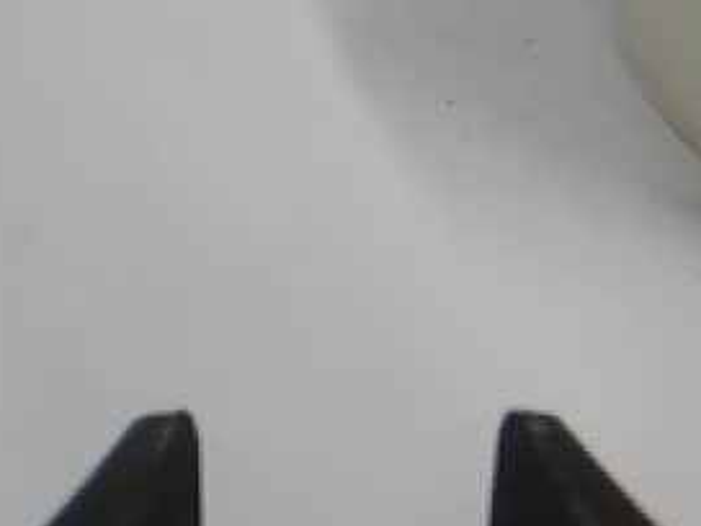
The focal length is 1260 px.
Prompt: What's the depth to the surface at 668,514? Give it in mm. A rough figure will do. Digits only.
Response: 374

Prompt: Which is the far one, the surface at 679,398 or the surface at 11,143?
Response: surface at 11,143

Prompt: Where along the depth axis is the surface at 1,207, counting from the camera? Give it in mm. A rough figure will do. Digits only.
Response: 445

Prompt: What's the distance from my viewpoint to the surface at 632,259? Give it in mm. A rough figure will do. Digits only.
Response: 422

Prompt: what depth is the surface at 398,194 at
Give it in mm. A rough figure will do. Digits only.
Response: 441

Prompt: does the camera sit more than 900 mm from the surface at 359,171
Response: No.

